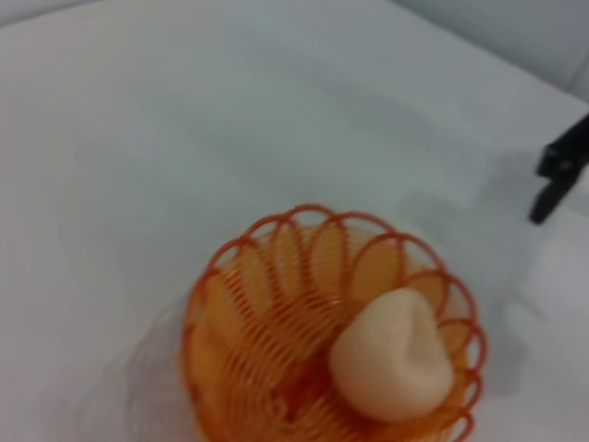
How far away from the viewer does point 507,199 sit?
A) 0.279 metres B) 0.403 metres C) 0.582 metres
C
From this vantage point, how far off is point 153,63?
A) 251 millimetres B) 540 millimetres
B
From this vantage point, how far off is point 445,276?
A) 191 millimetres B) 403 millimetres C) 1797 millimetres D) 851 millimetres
B
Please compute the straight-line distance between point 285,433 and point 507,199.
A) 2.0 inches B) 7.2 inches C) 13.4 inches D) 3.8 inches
C
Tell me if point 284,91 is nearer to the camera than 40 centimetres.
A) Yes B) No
B
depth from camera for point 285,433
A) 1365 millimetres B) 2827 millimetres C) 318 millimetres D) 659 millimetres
C
